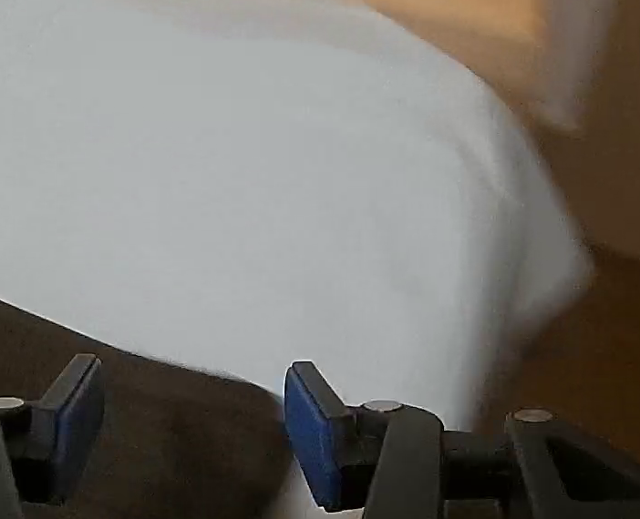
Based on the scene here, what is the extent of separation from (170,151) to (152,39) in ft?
0.336

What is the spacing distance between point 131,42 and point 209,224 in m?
0.160

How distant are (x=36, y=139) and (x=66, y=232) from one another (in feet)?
0.250

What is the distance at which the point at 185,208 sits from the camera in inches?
12.52

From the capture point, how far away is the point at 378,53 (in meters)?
0.388

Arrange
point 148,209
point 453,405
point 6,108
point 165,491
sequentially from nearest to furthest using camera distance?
1. point 165,491
2. point 453,405
3. point 148,209
4. point 6,108

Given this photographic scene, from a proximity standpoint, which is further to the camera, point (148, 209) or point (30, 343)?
point (148, 209)

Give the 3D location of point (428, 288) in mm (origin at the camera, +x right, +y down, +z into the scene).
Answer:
(47, 12, 292)

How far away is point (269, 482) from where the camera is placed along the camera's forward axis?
9.00 inches

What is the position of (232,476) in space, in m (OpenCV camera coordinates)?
(-0.028, 0.076, 0.229)

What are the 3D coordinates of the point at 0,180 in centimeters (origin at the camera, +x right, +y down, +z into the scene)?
(-16.6, -4.1, 32.9)

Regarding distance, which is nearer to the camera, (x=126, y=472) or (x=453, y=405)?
(x=126, y=472)

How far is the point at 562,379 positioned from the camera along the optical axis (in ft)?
2.878

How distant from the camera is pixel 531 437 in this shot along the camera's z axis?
0.090 meters

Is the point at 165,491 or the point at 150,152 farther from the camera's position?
the point at 150,152

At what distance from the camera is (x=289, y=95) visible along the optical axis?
366mm

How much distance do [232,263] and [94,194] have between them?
8.4 cm

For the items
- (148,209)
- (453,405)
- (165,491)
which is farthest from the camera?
(148,209)

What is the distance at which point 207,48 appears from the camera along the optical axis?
0.391 metres

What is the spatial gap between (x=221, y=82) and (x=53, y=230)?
13.1 centimetres

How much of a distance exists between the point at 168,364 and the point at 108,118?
0.163 m

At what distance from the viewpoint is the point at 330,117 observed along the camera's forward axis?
0.357 m

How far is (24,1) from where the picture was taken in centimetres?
43.3
